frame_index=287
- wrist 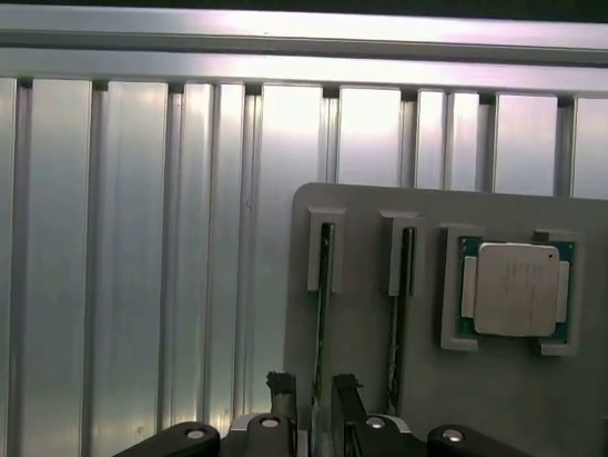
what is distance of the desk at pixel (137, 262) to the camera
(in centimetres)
22.2 cm

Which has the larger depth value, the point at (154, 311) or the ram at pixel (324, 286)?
the point at (154, 311)

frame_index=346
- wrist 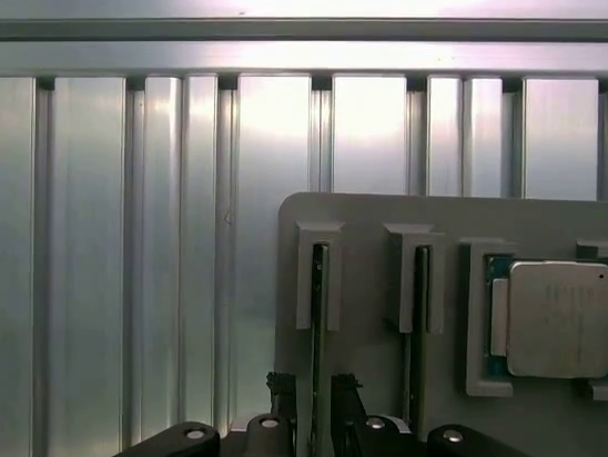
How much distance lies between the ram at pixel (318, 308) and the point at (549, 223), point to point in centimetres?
10.1 cm

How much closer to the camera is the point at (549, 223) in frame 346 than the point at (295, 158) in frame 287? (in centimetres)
4.4 cm

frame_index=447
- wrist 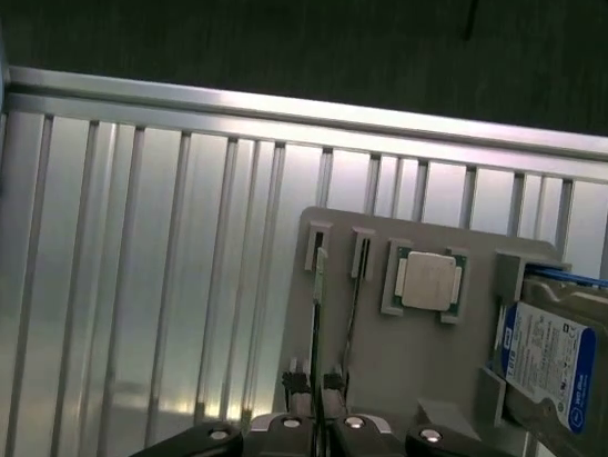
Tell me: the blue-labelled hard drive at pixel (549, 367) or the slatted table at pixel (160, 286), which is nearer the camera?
the blue-labelled hard drive

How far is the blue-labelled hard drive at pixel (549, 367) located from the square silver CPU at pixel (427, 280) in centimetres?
9.9 cm

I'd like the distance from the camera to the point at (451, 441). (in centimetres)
9.9 cm

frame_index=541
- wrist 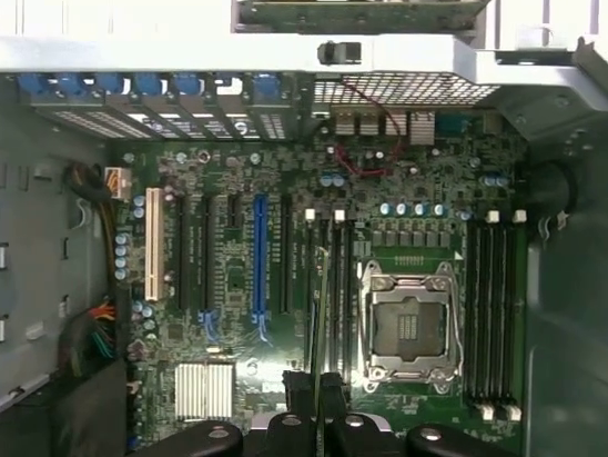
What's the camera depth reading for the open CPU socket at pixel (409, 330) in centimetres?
34.1 cm

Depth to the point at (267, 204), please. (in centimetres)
34.1 cm

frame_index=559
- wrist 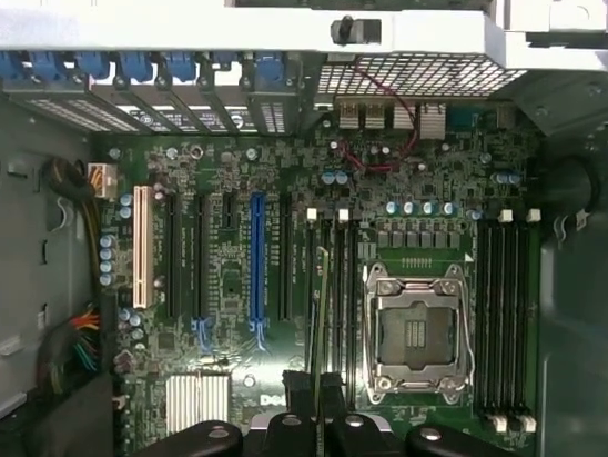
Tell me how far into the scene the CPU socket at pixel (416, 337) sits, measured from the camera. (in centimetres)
32.0 cm

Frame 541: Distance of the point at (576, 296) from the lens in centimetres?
28.3 cm

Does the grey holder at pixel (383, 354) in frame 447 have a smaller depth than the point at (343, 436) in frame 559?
no

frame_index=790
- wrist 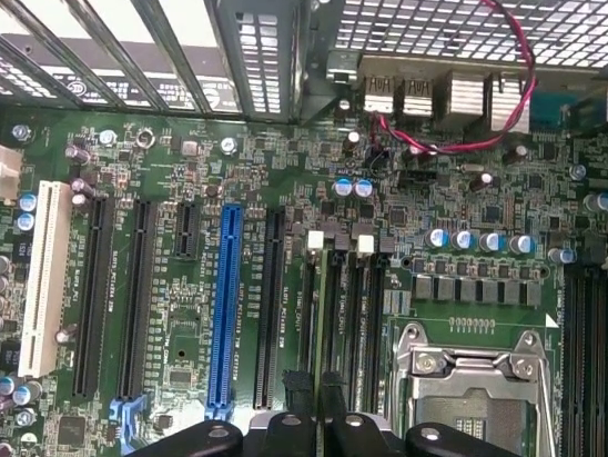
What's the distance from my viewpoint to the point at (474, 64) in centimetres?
18.1 cm

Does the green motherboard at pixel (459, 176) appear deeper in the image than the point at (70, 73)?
yes

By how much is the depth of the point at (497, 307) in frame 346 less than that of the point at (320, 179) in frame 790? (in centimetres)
4.7 cm

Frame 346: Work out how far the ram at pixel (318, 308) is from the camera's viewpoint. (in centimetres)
15.5 cm

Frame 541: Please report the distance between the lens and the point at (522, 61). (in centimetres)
20.8 cm

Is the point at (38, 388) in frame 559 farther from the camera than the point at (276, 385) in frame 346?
yes

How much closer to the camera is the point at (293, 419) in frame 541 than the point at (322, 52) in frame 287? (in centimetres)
12.1 cm

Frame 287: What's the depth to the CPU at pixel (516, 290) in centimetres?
20.2 cm

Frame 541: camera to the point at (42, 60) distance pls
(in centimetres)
19.1 cm

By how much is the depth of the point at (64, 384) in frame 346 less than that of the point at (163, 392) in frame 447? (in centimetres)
17.8 cm

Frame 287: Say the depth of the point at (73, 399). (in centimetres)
22.3 cm

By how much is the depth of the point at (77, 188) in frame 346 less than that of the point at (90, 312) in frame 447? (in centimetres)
17.8 cm

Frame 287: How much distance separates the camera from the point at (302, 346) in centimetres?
21.6 cm

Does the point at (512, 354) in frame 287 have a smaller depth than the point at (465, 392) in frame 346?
no

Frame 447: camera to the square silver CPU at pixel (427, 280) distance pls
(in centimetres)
34.0 cm

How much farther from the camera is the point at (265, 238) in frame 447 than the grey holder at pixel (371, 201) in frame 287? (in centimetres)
14.6 cm

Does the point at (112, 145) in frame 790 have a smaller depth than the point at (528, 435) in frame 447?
yes

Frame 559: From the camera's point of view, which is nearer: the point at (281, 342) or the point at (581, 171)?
the point at (581, 171)

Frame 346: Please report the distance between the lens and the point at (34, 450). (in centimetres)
18.4 cm

